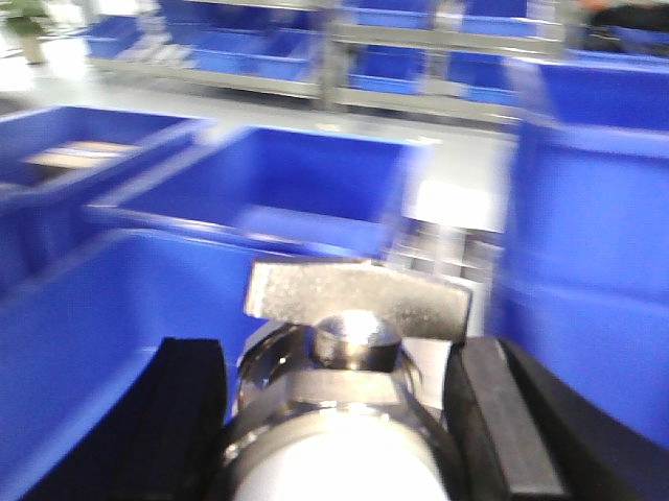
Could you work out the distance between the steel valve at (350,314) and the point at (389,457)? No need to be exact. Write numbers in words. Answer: three centimetres
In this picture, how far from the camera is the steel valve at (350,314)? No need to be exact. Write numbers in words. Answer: ten centimetres
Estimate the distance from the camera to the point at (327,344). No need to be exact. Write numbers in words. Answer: ten centimetres
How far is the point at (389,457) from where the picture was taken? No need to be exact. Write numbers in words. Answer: eight centimetres
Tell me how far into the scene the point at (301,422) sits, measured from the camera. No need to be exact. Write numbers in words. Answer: nine centimetres
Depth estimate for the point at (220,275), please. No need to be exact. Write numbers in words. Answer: fifty-four centimetres
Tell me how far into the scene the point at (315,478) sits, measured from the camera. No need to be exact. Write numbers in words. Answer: eight centimetres
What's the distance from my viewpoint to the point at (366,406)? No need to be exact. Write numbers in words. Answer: nine centimetres
